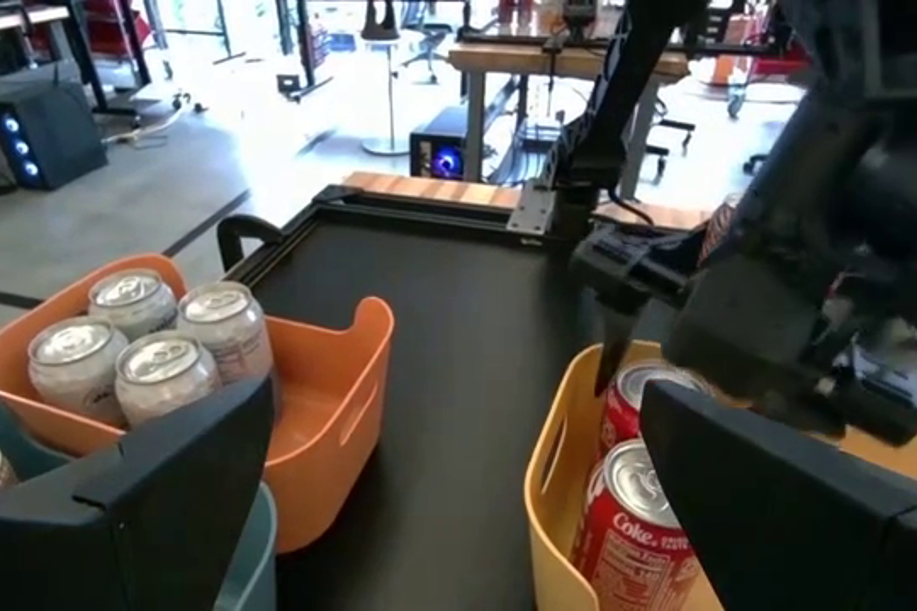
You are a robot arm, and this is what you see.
the red can at (632, 554) offset above or below gripper aim (wrist camera): Down by 0.148 meters
required lateral move for the orange bin at (330, 362): Left
forward distance from the jaw tips along the approach axis to the red can at (632, 554): 0.115 meters
